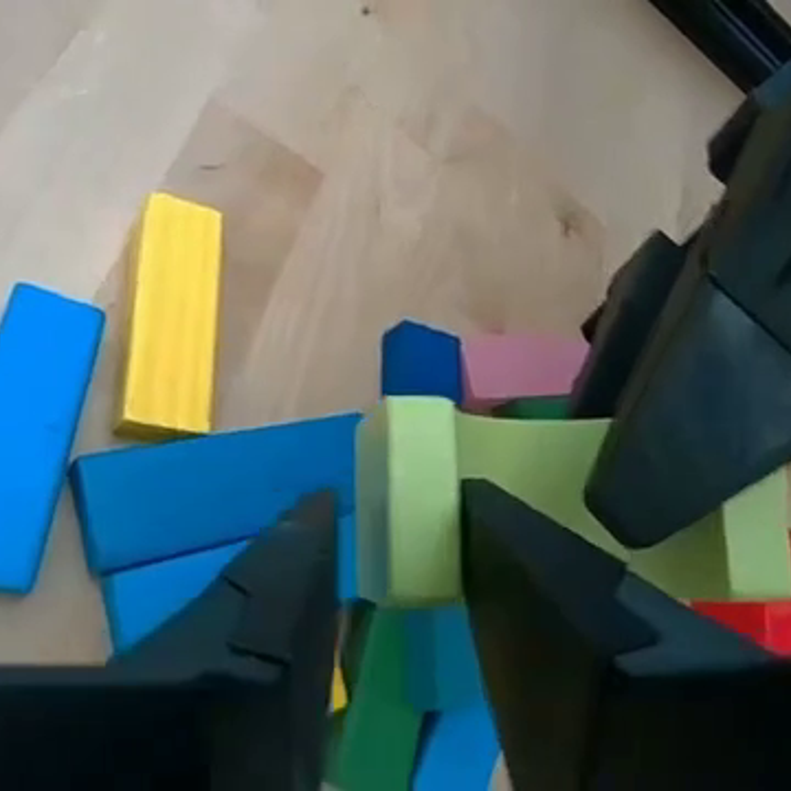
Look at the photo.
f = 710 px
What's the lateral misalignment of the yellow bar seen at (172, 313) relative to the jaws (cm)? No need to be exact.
Approximately 5 cm to the left.
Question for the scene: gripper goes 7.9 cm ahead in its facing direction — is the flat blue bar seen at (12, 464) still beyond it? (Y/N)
N
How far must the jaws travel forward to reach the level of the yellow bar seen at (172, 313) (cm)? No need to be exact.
Close to 10 cm.
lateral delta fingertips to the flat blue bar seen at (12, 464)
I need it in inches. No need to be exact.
From here, 3 in to the left.
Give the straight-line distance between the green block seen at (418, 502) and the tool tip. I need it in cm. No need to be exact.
Something like 1 cm.
